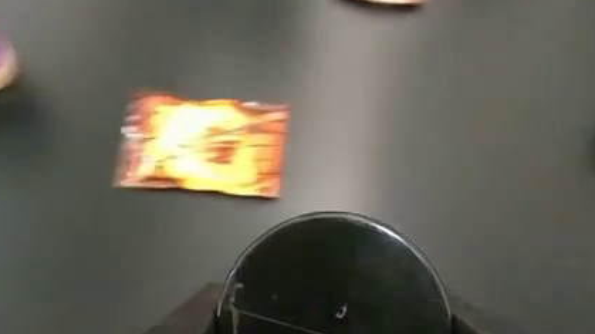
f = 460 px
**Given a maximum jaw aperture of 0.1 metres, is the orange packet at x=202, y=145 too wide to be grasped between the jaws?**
no

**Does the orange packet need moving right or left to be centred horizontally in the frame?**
right

